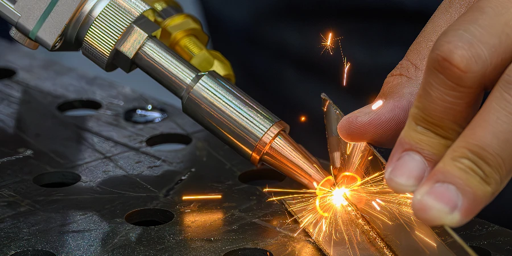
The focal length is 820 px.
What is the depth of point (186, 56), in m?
0.329
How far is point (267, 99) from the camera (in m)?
0.420
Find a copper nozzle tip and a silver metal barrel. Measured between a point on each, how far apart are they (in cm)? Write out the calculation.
Copper nozzle tip: at (291, 159), depth ≈ 31.0 cm
Silver metal barrel: at (208, 97), depth ≈ 31.0 cm
Gap across the image ≈ 3.9 cm
Depth gap = 31.0 - 31.0 = 0.0 cm
Total distance = √(gap across the image² + depth gap²) = √(3.9² + 0.0²) = 3.9 cm
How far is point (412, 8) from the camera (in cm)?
35.4
